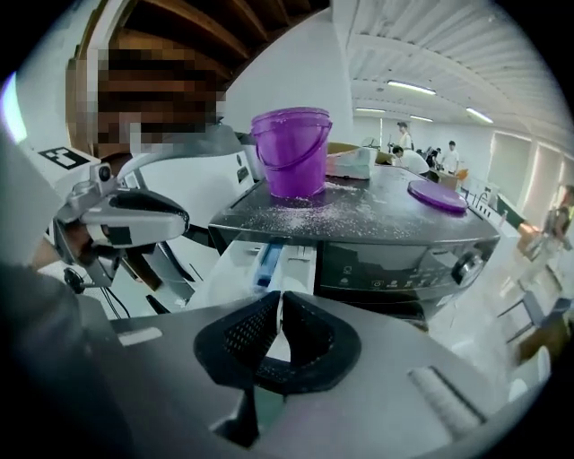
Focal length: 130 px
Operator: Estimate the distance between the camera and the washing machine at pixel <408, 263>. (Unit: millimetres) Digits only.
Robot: 145
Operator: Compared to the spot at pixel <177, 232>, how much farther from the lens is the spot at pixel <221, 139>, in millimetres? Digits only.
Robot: 318
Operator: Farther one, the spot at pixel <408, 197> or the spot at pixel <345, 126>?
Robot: spot at pixel <345, 126>
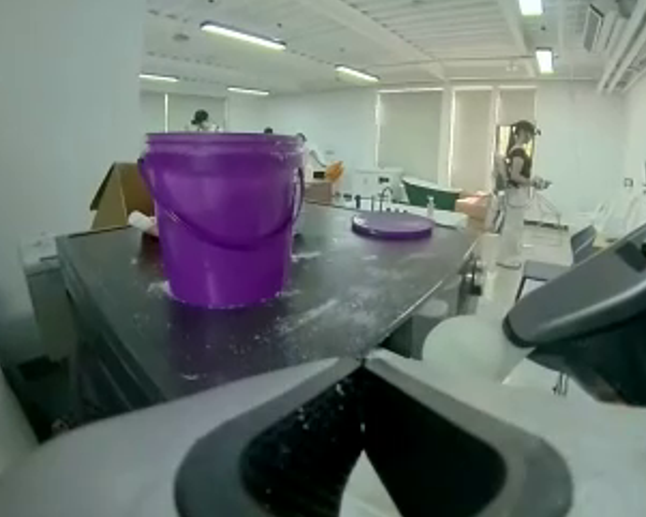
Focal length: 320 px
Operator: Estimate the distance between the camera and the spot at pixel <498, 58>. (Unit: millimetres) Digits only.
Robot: 3367
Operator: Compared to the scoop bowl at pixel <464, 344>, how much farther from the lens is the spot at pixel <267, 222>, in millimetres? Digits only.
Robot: 140
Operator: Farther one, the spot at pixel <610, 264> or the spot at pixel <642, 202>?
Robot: spot at pixel <642, 202>
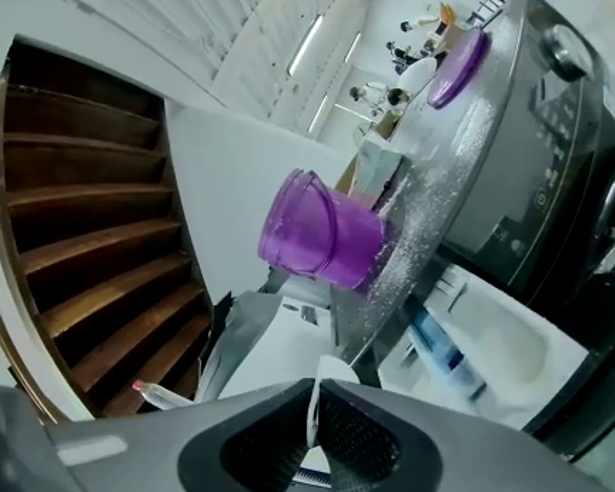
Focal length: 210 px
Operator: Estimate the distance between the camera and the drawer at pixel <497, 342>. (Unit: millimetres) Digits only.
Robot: 127
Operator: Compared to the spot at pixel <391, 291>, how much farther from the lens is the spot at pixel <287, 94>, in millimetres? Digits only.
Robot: 3406
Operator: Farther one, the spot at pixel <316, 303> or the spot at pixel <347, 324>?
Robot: spot at pixel <316, 303>
